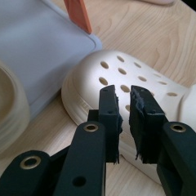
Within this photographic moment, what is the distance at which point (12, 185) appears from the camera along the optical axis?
0.05 metres

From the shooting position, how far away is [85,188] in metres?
0.05

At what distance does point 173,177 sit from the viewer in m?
0.07

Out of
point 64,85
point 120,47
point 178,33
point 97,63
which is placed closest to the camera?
point 97,63

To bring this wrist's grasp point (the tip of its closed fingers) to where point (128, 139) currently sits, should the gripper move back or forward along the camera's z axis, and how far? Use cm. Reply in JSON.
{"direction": "forward", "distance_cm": 6.6}

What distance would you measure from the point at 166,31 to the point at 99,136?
0.34 metres

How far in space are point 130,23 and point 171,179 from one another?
30.5cm

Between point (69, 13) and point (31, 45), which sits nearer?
point (31, 45)

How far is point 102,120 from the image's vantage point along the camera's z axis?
0.256ft

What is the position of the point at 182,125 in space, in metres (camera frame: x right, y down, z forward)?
(0.035, 0.011, 0.071)

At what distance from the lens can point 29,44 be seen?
0.756ft

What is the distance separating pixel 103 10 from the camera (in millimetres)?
316

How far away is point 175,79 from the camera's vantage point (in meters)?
0.29

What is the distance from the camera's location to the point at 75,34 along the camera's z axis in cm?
25.8

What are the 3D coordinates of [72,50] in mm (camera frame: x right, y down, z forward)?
(-35, -64, 244)

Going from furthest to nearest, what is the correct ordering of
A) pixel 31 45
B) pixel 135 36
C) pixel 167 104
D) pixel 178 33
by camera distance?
1. pixel 178 33
2. pixel 135 36
3. pixel 31 45
4. pixel 167 104

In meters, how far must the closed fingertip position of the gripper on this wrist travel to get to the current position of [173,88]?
0.08

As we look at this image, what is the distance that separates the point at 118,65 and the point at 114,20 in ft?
0.54

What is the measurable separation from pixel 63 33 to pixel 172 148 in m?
0.23

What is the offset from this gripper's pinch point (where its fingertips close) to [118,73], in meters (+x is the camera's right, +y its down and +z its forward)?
(0.007, -0.026, 0.067)

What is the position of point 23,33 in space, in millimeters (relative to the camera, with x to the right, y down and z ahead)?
(-98, -85, 236)

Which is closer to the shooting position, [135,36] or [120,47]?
[120,47]

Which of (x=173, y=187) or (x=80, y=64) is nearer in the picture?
(x=173, y=187)

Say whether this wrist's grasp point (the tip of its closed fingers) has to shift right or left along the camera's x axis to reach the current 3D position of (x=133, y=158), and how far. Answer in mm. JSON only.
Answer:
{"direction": "right", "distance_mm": 25}

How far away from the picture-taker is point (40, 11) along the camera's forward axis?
261mm

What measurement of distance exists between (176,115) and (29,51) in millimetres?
186

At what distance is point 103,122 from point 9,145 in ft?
0.38
